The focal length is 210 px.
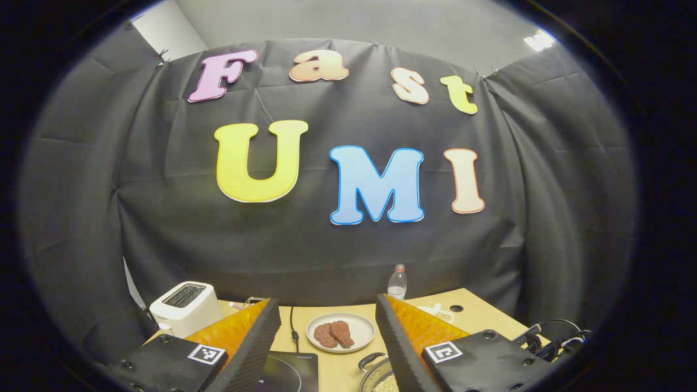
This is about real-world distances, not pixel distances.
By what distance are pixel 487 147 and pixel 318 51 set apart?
1.03m

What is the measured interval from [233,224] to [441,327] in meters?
0.69

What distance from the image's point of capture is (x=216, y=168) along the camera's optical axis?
0.61 m

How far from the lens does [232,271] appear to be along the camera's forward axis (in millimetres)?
620

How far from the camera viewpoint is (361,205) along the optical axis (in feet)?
2.31

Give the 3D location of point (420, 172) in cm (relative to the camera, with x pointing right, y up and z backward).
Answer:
(27.7, 10.5, -76.1)

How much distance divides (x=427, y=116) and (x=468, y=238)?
2.050 ft

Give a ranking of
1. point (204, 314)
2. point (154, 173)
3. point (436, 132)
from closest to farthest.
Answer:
point (204, 314)
point (154, 173)
point (436, 132)

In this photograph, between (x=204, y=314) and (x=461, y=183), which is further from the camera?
(x=461, y=183)

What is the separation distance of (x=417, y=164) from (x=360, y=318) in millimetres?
659

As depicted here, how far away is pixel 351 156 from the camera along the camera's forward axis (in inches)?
28.01

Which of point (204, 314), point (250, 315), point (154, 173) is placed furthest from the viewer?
point (154, 173)

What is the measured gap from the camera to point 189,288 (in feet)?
1.41

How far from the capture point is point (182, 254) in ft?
1.90

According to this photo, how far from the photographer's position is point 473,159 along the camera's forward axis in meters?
0.84

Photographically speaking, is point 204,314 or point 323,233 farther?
point 323,233

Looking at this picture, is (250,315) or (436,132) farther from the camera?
(436,132)

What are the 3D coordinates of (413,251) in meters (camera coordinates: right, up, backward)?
(0.251, -0.232, -0.732)

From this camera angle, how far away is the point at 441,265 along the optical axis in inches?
29.98

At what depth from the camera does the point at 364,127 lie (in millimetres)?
752

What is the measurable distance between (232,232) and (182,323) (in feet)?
1.30

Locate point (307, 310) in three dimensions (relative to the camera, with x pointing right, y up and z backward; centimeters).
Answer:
(-14.0, -48.3, -65.5)

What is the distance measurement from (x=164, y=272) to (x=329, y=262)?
725 mm
